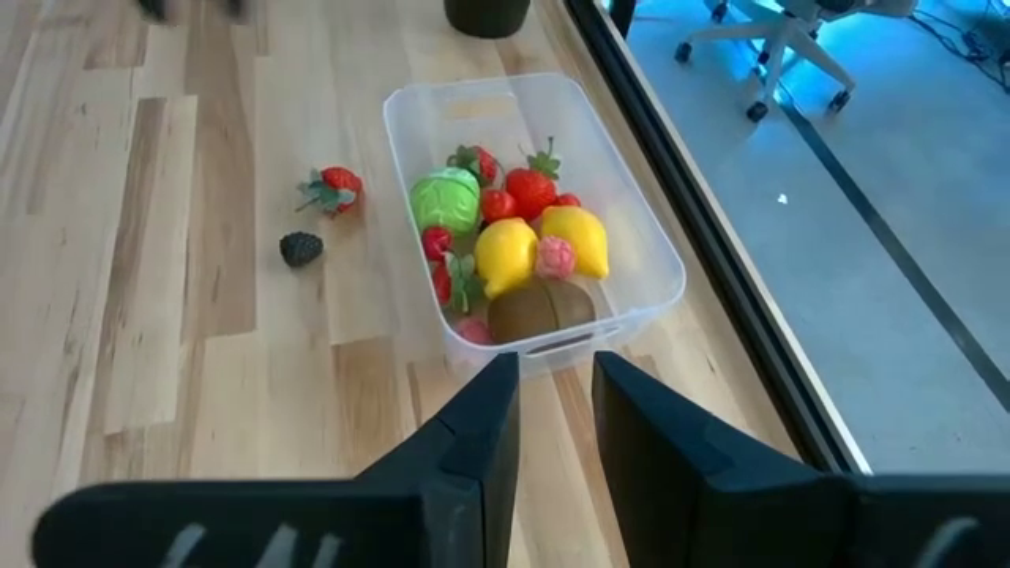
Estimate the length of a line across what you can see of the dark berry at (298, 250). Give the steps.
Real span ≈ 2.6 cm
Edges: (280, 250), (322, 250)
Apparent span = 322 - 280 = 42 px
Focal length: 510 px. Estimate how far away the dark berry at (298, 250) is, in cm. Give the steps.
Depth = focal length × real span / apparent span = 510 × 2.6 / 42 = 31.6 cm
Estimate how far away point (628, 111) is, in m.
0.462
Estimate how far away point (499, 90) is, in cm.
38.4
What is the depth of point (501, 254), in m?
0.322
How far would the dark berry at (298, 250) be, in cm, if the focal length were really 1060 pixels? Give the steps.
Depth = focal length × real span / apparent span = 1060 × 2.6 / 42 = 65.6 cm
